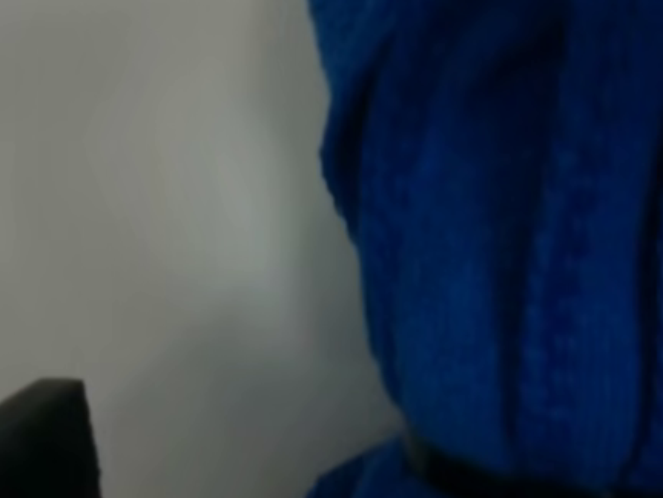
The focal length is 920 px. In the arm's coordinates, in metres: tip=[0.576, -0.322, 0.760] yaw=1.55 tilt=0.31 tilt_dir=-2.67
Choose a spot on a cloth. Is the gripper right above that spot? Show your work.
Cloth: pixel (616, 199)
Spot straight below the gripper: (493, 458)
Offset right in the picture ≈ 0.014 m
Offset up in the picture ≈ 0.036 m
Picture right, in the arm's axes = (cos(yaw), sin(yaw)) = (cos(1.55), sin(1.55)) = (0.021, 1.000)
Picture up, in the arm's axes = (-sin(yaw), cos(yaw)) = (-1.000, 0.021)
Move = offset right × picture right + offset up × picture up = 0.014 × (0.021, 1.000) + 0.036 × (-1.000, 0.021) = (-0.036, 0.015) m
New position = tip + move = (0.576, -0.322) + (-0.036, 0.015) = (0.540, -0.307) m
Distance to move = √((-0.036)² + 0.015²) = 0.039 m
Lined up (within 0.02 m)? 0.039 ≥ 0.02, so no
